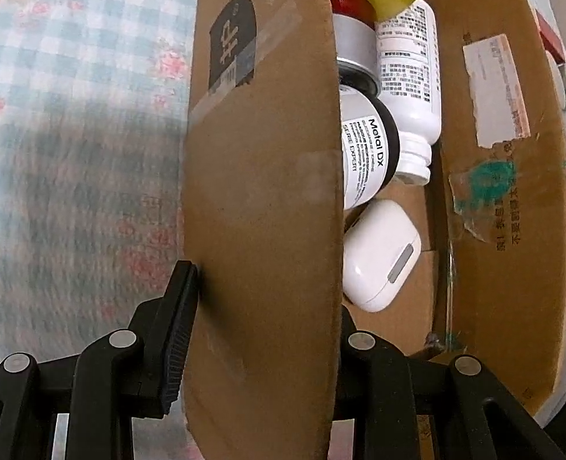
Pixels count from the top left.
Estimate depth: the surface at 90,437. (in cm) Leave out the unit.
5.2
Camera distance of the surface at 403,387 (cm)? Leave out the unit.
7.2
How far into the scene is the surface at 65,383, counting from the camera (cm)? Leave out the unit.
7.0
